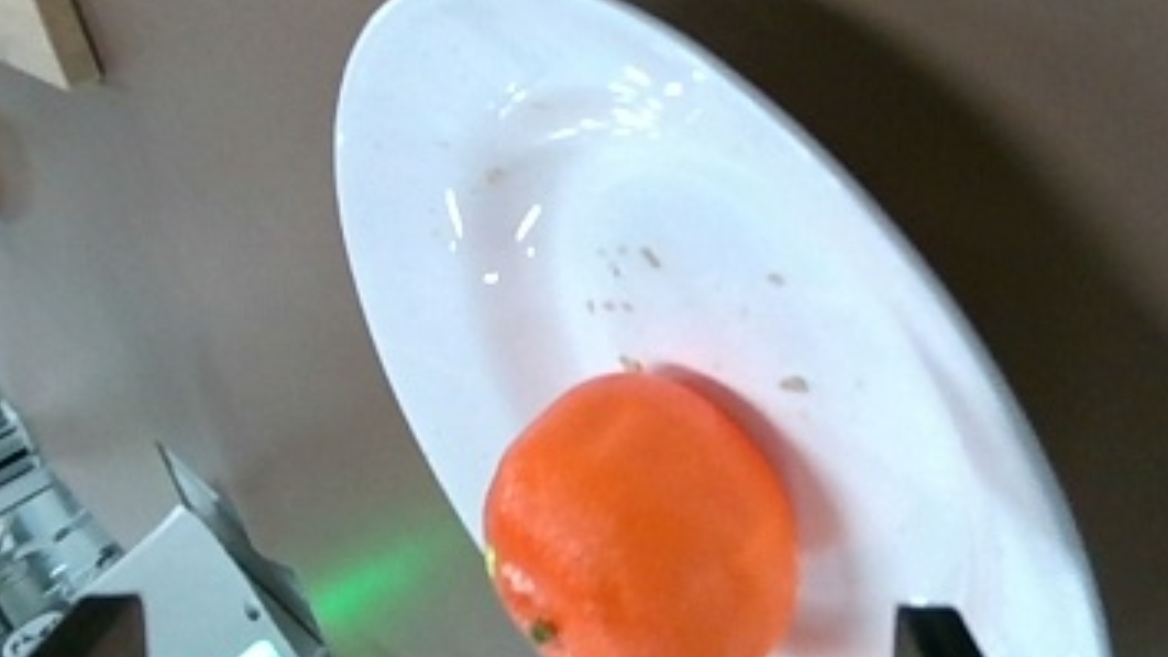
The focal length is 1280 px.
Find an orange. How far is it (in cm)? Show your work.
Position in the image: (641, 533)
Edge pixels: (540, 648), (750, 438)
Apparent span = √((750 − 540)² + (648 − 438)²) = 297 px
Physical span ≈ 6.5 cm
Distance from the camera = focal length × physical span ÷ apparent span = 1280 × 6.5 ÷ 297 = 28.0 cm
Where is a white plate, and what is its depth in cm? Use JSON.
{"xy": [575, 196], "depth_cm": 29.1}
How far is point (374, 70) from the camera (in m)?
0.288
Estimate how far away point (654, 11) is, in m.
0.257
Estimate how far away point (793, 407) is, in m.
0.264
